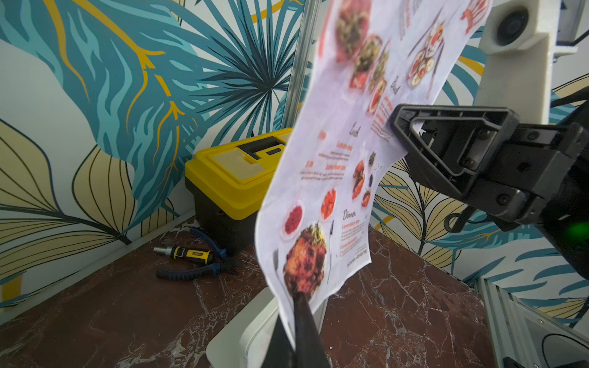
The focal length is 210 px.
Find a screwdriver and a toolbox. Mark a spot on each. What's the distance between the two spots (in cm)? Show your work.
Screwdriver: pixel (201, 257), depth ≈ 41.5 cm
Toolbox: pixel (230, 171), depth ≈ 39.6 cm
Difference in the image plane ≈ 17.3 cm
Depth difference = 41.5 − 39.6 = 1.9 cm
Straight-line distance = √(difference in the image plane² + depth difference²) = √(17.3² + 1.9²) = 17.4 cm
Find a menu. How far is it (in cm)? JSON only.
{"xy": [389, 47], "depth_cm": 9.2}
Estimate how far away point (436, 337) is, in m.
0.44
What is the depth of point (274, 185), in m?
0.07
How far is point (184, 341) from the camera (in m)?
0.33
